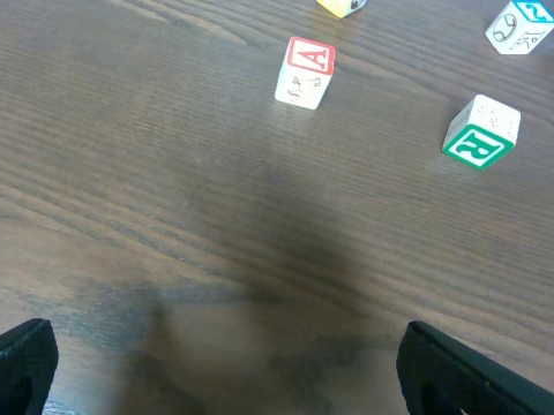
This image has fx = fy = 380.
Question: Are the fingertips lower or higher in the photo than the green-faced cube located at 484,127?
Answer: Lower

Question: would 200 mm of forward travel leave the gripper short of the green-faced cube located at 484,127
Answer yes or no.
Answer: No

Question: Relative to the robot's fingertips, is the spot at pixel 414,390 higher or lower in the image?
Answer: Lower

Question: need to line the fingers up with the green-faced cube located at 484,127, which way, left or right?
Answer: Right

